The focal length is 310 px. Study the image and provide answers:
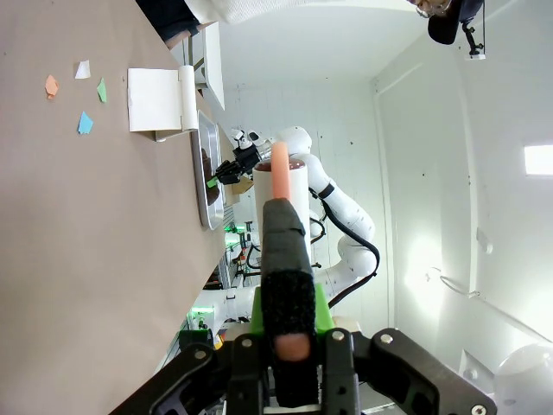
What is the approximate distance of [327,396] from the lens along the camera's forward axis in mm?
79

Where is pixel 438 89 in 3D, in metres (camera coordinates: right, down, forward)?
(1.494, -1.287, 2.551)

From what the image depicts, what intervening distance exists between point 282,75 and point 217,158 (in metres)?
3.29

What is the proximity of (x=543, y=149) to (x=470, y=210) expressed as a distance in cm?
96.9

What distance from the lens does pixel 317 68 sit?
12.276ft

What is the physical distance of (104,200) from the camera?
1.099ft

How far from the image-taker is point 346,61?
347.1 cm

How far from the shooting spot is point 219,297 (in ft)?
3.77

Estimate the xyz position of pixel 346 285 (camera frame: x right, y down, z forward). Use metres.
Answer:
(0.201, 0.196, 0.963)

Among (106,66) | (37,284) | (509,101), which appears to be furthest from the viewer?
(509,101)

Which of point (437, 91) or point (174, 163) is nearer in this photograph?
point (174, 163)

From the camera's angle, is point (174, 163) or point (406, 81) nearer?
point (174, 163)

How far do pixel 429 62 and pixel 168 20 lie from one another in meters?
2.85

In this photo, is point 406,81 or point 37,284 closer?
point 37,284

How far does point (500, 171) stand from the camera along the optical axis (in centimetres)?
188.8

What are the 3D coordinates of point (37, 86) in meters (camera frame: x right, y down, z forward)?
(-0.218, -0.122, 0.196)

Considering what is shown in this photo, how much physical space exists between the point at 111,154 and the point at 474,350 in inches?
116.06

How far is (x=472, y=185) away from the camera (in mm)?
2281

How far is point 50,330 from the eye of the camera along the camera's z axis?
202 millimetres

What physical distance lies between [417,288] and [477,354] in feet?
4.34

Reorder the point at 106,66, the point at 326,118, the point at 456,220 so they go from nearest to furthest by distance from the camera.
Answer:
the point at 106,66
the point at 456,220
the point at 326,118

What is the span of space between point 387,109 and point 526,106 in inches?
96.04

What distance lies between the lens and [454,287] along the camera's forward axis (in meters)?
2.64
